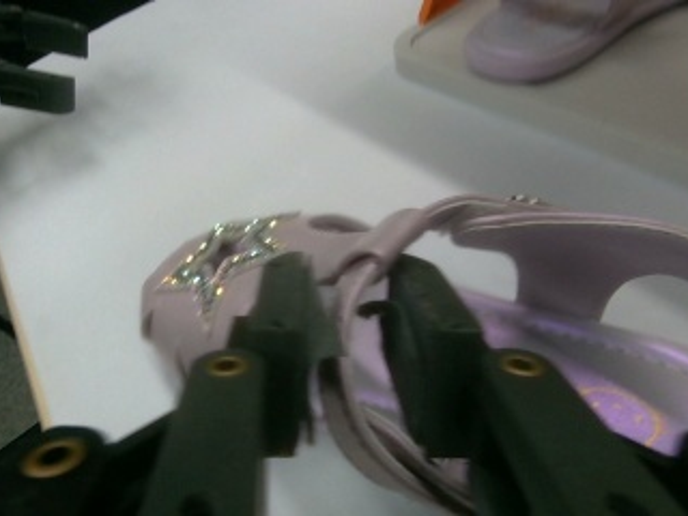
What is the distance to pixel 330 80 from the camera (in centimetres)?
28.0

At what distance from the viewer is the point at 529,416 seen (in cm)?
6.3

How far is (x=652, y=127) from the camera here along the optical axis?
192mm

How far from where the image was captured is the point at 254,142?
257mm

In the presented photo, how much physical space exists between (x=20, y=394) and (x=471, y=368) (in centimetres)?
110.2

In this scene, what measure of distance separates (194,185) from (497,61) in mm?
159

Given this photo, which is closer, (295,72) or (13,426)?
(295,72)

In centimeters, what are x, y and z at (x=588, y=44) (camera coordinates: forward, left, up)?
(21.1, -10.5, 9.3)

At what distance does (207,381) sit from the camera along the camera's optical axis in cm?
6.6

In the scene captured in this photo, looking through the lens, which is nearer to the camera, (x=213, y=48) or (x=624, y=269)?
(x=624, y=269)

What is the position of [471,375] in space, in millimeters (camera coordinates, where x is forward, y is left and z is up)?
(77, -20, -19)

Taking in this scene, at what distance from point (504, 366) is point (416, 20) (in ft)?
0.93

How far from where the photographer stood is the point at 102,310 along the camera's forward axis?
20.1cm

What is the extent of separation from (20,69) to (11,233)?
0.325 feet

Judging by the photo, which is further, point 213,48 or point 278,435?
point 213,48

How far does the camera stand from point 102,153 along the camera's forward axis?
0.940 ft

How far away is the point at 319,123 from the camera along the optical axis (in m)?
0.25

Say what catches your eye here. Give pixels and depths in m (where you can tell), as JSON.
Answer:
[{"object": "white sheet", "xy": [173, 140], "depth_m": 0.277}, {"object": "sandal", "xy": [538, 323], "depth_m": 0.145}, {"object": "sparkly star", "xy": [218, 259]}]
